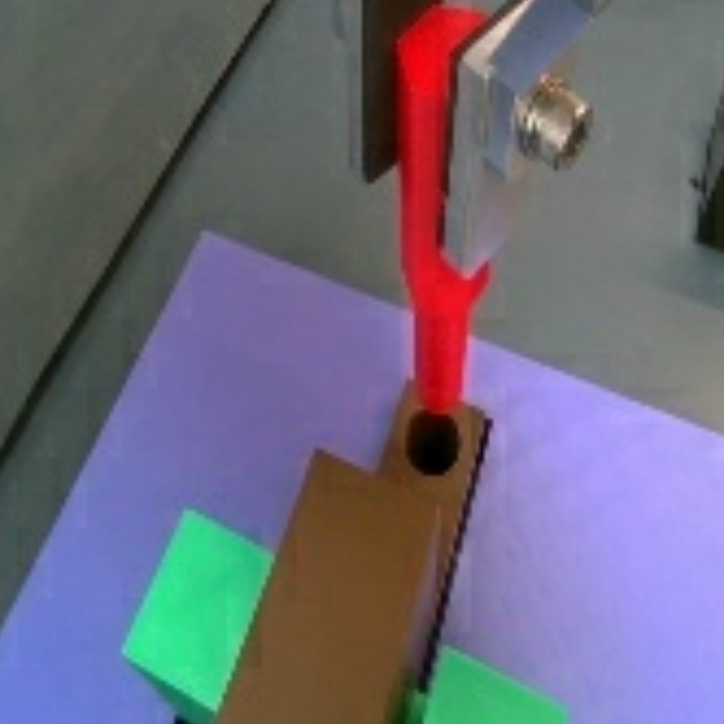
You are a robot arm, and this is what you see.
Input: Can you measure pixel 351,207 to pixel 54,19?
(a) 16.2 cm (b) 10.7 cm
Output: a
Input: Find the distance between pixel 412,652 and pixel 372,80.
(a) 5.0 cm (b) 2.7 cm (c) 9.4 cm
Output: c
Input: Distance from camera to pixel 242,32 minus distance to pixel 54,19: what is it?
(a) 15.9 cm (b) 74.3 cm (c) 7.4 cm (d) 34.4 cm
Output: c
